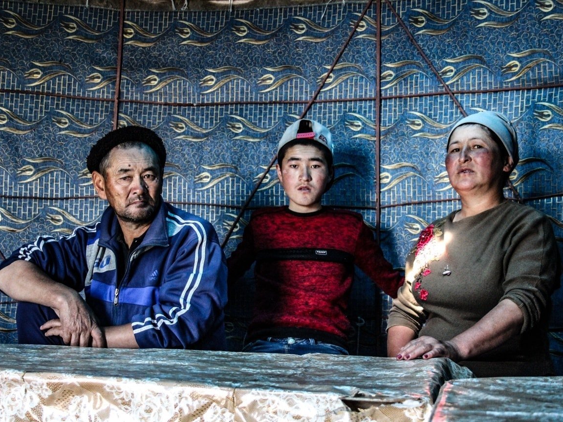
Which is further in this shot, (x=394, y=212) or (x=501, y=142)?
(x=394, y=212)

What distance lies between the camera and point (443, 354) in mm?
1807

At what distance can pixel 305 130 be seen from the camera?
2.87 m

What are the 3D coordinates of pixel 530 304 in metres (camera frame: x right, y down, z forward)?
(0.67, 0.25, 2.00)

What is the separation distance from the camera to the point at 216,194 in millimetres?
3303

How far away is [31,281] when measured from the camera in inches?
86.2

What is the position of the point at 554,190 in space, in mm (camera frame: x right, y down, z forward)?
(1090, -81, 2951)

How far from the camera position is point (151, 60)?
345 centimetres

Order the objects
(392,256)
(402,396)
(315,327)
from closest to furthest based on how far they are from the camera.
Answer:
(402,396) < (315,327) < (392,256)

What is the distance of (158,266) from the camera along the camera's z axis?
2.25 m

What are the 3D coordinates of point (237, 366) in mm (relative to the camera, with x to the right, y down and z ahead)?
(-79, 280, 1334)

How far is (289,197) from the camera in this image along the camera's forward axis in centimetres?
303

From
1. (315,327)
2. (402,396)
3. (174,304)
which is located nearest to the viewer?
(402,396)

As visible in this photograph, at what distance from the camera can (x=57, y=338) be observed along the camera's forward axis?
213 centimetres

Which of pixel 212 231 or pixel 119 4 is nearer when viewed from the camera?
pixel 212 231

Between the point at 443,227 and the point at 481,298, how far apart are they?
1.05ft

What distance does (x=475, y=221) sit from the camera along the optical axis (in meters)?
2.28

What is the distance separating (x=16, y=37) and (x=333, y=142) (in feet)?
5.08

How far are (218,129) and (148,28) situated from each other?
23.8 inches

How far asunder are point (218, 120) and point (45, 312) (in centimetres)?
145

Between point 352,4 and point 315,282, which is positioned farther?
point 352,4

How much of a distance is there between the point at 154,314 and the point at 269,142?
1410 millimetres

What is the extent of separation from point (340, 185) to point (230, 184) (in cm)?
49
